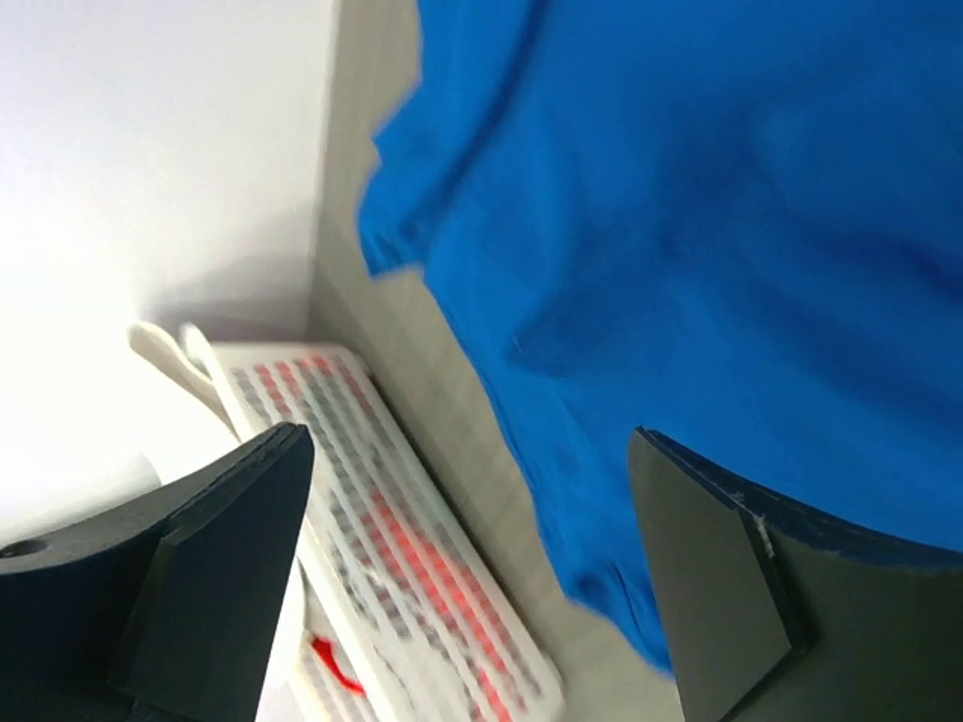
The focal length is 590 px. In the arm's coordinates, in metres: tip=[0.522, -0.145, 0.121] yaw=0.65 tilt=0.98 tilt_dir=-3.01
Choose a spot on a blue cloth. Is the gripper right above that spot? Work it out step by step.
Blue cloth: pixel (677, 214)
Spot straight below the gripper: (687, 345)
Error right in the picture ≈ -0.011 m
Error up in the picture ≈ 0.043 m
Picture right, in the arm's axes = (cos(yaw), sin(yaw)) = (cos(0.65), sin(0.65)) = (0.796, 0.605)
Picture up, in the arm's axes = (-sin(yaw), cos(yaw)) = (-0.605, 0.796)
Move = error right × picture right + error up × picture up = -0.011 × (0.796, 0.605) + 0.043 × (-0.605, 0.796) = (-0.035, 0.028) m
Target = tip + move = (0.522, -0.145) + (-0.035, 0.028) = (0.487, -0.117) m
Distance to move = √((-0.035)² + 0.028²) = 0.045 m
Lined up (within 0.02 m)? 0.045 ≥ 0.02, so no
